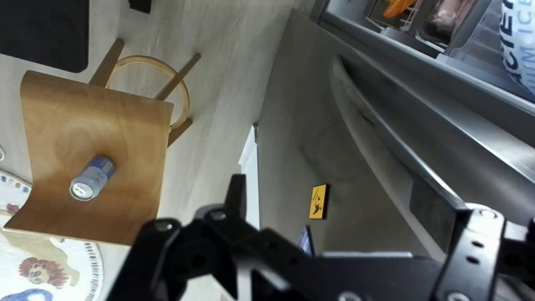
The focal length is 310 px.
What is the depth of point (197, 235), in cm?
11.2
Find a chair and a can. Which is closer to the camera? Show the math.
Chair: pixel (125, 209), depth: about 94.1 cm
Can: pixel (92, 179), depth: about 78.4 cm
Depths: 78.4 < 94.1
Closer to the camera: can
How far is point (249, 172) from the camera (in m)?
1.417
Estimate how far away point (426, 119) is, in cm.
27.7
